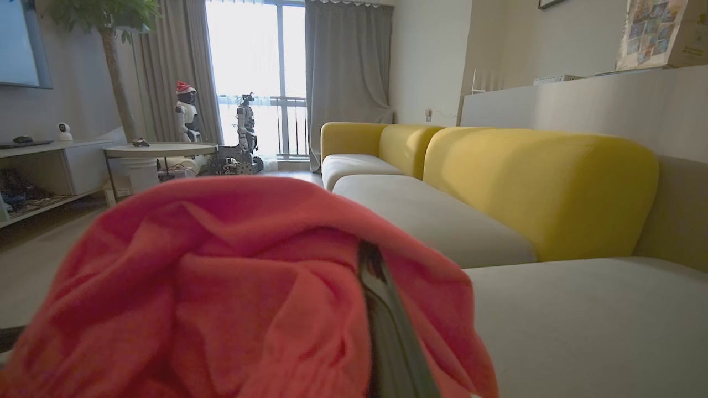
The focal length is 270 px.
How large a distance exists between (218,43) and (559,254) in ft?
13.775

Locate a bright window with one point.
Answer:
(249, 67)

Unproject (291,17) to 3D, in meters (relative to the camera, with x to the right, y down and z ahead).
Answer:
(-0.857, -2.529, 3.802)

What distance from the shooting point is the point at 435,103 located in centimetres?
241.5

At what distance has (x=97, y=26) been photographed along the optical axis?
88.97 inches

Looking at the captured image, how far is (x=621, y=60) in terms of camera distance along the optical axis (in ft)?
3.480

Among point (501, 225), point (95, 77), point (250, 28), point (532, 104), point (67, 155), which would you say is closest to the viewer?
point (501, 225)

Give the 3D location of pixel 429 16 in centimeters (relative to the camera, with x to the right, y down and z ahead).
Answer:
(74.0, -174.9, 261.8)

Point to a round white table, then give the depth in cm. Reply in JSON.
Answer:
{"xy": [160, 149], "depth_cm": 211.3}

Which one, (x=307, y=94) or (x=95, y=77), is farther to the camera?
(x=307, y=94)

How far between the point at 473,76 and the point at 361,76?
2.060m

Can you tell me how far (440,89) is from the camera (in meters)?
2.341

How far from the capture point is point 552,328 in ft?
1.480

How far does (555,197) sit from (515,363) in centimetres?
61.6

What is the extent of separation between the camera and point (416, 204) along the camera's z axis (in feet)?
3.770

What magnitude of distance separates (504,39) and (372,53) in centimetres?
210.9

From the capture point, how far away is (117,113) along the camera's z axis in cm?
269.9

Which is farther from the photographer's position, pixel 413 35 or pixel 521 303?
pixel 413 35

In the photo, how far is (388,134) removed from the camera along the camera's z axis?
270.5cm
